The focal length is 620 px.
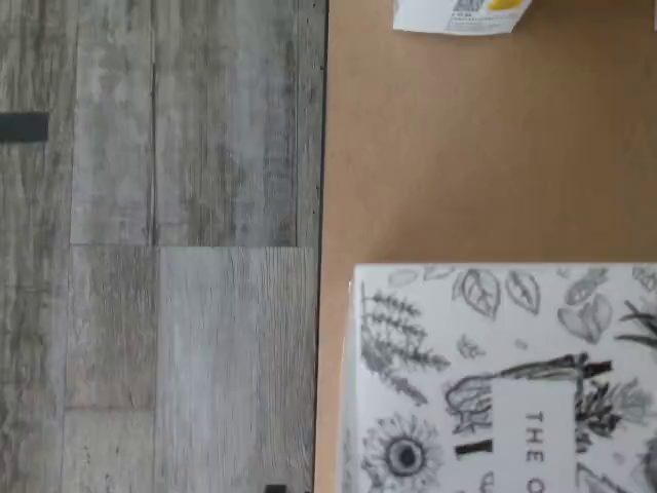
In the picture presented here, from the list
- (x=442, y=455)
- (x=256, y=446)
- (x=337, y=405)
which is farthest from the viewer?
(x=256, y=446)

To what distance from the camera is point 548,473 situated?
0.110m

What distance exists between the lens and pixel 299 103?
377 millimetres

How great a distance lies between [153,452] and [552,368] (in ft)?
1.001

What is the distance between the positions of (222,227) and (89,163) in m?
0.088

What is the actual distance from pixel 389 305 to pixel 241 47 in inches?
11.93

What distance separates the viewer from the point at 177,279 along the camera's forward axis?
370 millimetres

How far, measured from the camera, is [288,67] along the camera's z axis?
37.8 centimetres

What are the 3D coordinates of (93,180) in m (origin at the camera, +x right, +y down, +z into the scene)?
(-0.146, -0.046, 0.373)

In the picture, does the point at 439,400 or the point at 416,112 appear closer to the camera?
the point at 439,400

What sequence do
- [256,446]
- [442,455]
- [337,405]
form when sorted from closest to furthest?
[442,455]
[337,405]
[256,446]

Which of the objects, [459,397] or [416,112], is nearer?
[459,397]

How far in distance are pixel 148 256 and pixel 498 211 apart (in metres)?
0.205

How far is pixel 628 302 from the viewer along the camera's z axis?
114 millimetres

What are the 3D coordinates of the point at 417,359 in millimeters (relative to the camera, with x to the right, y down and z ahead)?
(15, 19, 115)

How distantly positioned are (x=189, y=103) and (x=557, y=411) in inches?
12.54

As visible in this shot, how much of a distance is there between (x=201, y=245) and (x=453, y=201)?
15.7 centimetres

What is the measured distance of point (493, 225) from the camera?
11.74 inches

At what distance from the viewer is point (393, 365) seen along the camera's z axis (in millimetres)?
115

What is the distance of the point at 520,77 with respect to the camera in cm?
30.2

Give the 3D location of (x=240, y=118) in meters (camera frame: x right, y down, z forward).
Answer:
(-0.059, -0.084, 0.376)

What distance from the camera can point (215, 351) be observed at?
1.206ft

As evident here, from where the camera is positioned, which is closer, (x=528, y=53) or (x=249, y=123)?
(x=528, y=53)
